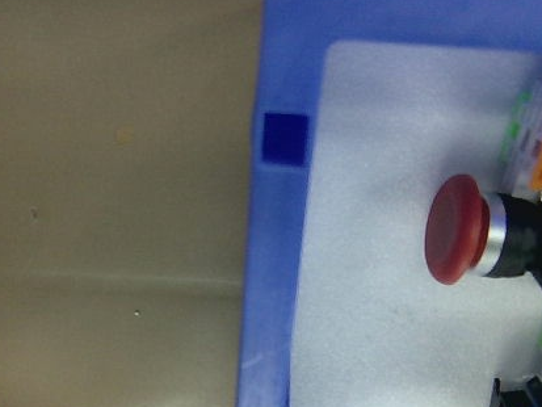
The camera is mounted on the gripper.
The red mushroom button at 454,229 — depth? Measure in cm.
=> approximately 20.8 centimetres
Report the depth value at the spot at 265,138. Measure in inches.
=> approximately 4.6 inches
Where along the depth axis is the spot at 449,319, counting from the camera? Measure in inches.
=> approximately 10.4 inches
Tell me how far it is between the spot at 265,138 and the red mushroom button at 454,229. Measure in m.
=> approximately 0.112 metres
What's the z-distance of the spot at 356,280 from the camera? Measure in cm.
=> approximately 26.0 centimetres
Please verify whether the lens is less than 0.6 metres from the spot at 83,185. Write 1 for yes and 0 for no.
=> 1
